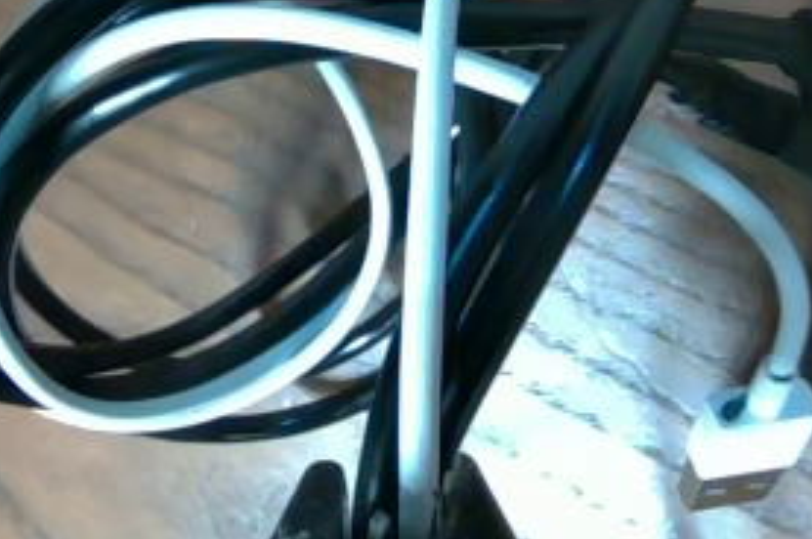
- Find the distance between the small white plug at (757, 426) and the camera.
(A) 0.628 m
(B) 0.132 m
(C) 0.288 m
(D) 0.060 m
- B
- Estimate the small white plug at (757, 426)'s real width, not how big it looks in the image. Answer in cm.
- 1.6 cm.
